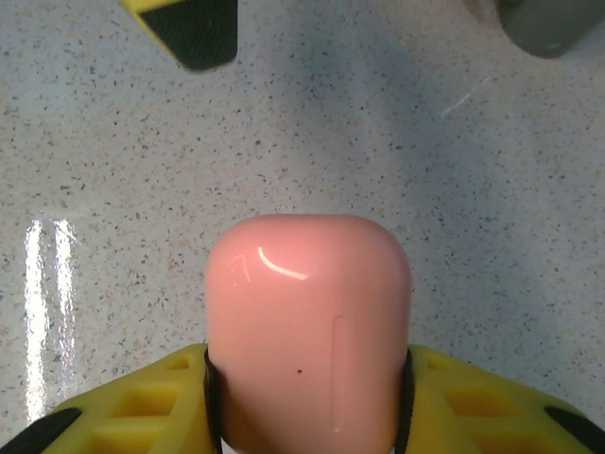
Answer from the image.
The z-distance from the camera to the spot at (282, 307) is 72 mm.
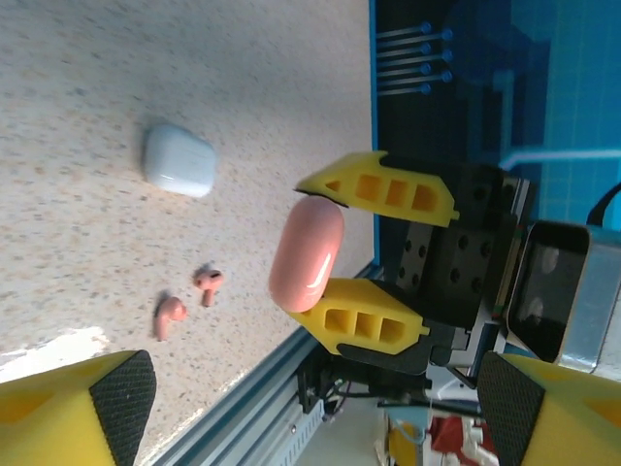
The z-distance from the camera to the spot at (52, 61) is 201 mm.
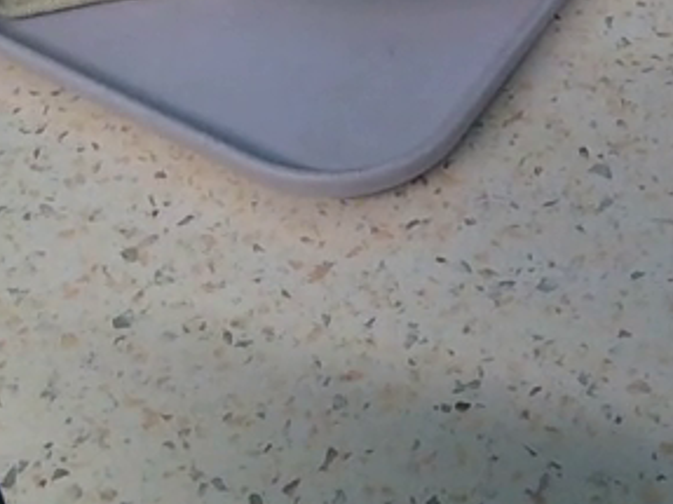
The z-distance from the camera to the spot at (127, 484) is 182 mm.
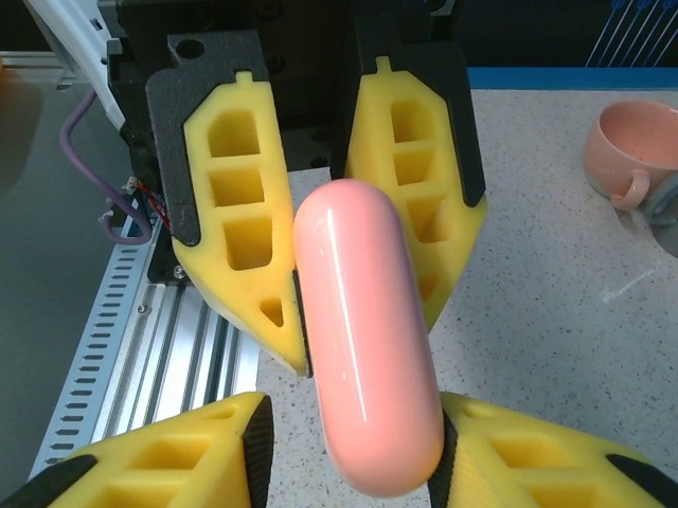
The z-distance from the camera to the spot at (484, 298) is 418 mm.
